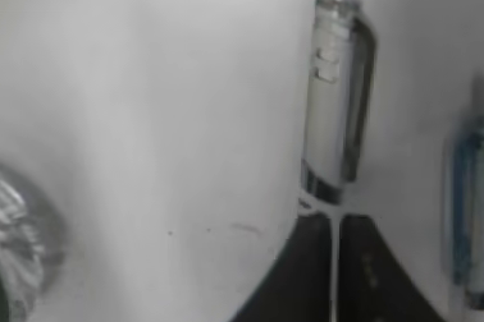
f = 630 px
Ignoring left-right and up-down, how far ahead of the fingers along the gripper's axis is the translucent blue-grey clip at <462, 208>? -> Approx. 1.7 inches.
The translucent blue-grey clip at <462, 208> is on the left or the right of the end effector? -> Right.
